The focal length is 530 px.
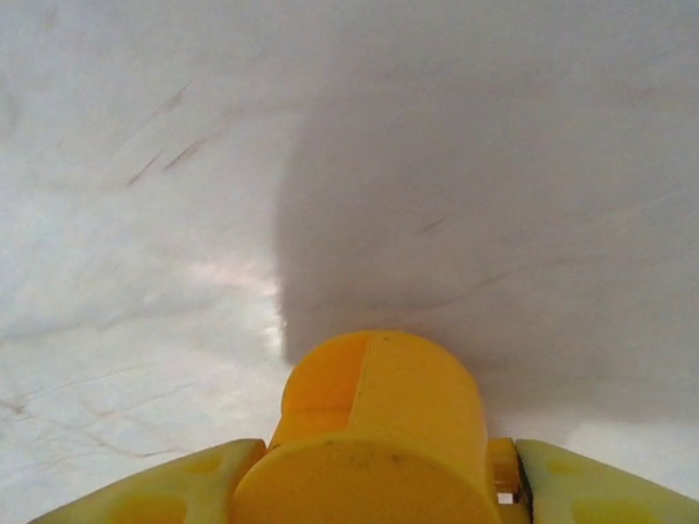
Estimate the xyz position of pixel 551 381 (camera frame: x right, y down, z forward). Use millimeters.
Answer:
(40, 24, 102)

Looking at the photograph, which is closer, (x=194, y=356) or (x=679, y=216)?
(x=679, y=216)

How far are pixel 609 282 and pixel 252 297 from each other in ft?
0.223

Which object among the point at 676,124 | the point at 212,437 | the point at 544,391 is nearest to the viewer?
the point at 676,124

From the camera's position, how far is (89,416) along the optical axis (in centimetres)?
12.8

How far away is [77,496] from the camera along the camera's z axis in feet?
0.458

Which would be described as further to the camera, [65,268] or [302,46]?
[65,268]

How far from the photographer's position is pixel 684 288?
0.296 ft

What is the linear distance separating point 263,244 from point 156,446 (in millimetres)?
61

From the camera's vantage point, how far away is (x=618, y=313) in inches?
3.71

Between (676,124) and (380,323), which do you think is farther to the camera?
(380,323)

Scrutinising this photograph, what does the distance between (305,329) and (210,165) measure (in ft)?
0.121

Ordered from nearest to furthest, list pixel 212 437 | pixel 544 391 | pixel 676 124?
1. pixel 676 124
2. pixel 544 391
3. pixel 212 437

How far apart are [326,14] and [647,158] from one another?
57 mm

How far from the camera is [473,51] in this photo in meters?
0.084

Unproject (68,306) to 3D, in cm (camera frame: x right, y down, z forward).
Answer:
(-6.1, 1.0, 11.8)

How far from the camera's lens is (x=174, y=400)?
121 millimetres

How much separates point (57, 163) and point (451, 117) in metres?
0.076

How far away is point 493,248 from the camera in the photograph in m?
0.095

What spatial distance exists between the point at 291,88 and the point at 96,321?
6.8 centimetres

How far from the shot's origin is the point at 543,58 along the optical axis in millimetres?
82

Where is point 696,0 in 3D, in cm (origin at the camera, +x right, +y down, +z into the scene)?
(5.1, -3.8, 7.5)

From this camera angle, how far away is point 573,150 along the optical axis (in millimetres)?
86
